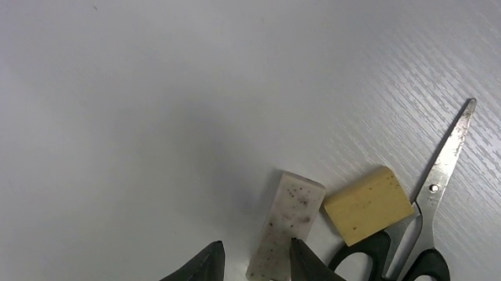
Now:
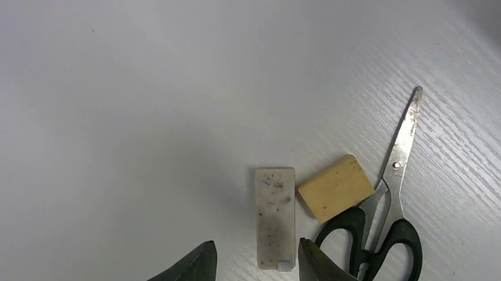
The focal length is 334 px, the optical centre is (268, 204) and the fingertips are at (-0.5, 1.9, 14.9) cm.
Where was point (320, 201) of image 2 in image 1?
[349, 221]
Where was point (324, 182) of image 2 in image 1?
[356, 200]
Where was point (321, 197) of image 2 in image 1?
[351, 216]
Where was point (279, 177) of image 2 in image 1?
[308, 192]
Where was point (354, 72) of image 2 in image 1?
[401, 70]
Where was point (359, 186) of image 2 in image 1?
[394, 205]
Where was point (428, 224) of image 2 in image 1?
[472, 250]
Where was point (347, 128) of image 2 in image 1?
[387, 136]
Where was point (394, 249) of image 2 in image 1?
out of view
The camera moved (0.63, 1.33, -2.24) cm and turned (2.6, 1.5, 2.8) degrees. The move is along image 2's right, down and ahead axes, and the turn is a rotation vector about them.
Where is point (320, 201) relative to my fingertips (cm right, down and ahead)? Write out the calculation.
In image 1: (349, 221)
Lens distortion: small
Without the rotation = (349, 221) rotated by (-2.6, -1.5, -2.8) degrees = (341, 232)
Shift in y = 232 - 201 = 31 px
Pixels from centre = 232 - 204 = 28 px
Depth = (focal length · move down - pixels from centre · move ahead) / shift = (334 · 1.33 - 28 · (-2.24)) / 31 = (444.22 - (-62.72)) / 31 = 506.94 / 31 = 16.4 cm
Right of the camera = (x - centre x) · depth / focal length = (320 - 268) · 16.4 / 334 = 2.6 cm
Down from the camera = (y - centre y) · depth / focal length = (201 - 204) · 16.4 / 334 = -0.1 cm
Offset = (right, down, depth) - fingertips = (2.6, -0.1, 16.4) - (-0.5, 1.9, 14.9) = (3.1, -2.0, 1.5) cm
Is that point where the fingertips would close? no
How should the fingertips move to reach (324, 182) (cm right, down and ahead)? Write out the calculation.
In image 1: (356, 200)
Lens distortion: small
Without the rotation = (356, 200) rotated by (-2.6, -1.5, -2.8) degrees = (347, 211)
Shift in y = 211 - 182 = 29 px
Pixels from centre = 211 - 204 = 7 px
Depth = (focal length · move down - pixels from centre · move ahead) / shift = (334 · 1.33 - 7 · (-2.24)) / 29 = (444.22 - (-15.68)) / 29 = 459.9 / 29 = 15.9 cm
Right of the camera = (x - centre x) · depth / focal length = (324 - 268) · 15.9 / 334 = 2.7 cm
Down from the camera = (y - centre y) · depth / focal length = (182 - 204) · 15.9 / 334 = -1.0 cm
Offset = (right, down, depth) - fingertips = (2.7, -1.0, 15.9) - (-0.5, 1.9, 14.9) = (3.2, -2.9, 1.0) cm
Is that point where the fingertips would close? no
